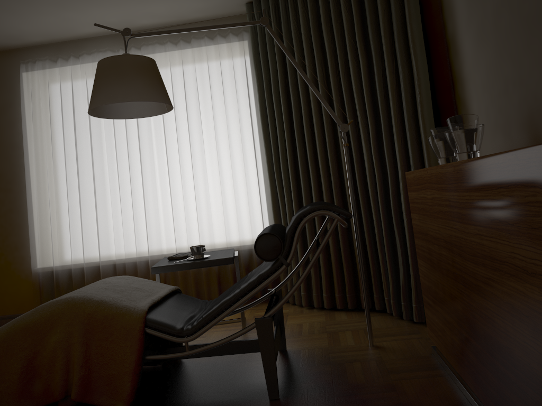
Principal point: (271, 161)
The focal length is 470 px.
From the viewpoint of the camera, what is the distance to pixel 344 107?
3.28 meters

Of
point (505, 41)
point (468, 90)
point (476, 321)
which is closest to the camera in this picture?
point (476, 321)

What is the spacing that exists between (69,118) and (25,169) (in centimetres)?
59

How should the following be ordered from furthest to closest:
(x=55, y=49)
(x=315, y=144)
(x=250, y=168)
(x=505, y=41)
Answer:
(x=55, y=49) > (x=250, y=168) > (x=315, y=144) > (x=505, y=41)

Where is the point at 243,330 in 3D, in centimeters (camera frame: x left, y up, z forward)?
(12, -74, 204)

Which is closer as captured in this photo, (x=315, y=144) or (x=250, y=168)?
(x=315, y=144)

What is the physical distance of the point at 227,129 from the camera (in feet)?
13.0

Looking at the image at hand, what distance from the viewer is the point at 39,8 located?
11.6 ft

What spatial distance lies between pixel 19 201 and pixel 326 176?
9.11 feet

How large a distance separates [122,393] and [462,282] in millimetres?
1470

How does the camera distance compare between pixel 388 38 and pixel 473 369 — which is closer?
pixel 473 369

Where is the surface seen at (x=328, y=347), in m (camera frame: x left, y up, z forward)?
(-0.32, -1.02, 2.57)

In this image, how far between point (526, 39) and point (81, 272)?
12.1ft

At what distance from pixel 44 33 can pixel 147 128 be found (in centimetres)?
120

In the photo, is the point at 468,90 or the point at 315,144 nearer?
the point at 468,90

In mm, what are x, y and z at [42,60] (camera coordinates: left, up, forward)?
(2016, 886, 4116)

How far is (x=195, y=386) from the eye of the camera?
2.23 m

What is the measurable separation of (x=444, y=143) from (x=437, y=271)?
567 mm

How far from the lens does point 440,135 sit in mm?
2103

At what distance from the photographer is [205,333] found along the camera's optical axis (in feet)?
10.2

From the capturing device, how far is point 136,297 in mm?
2258

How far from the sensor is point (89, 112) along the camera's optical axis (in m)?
2.51

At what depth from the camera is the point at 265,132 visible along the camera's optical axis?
381 centimetres
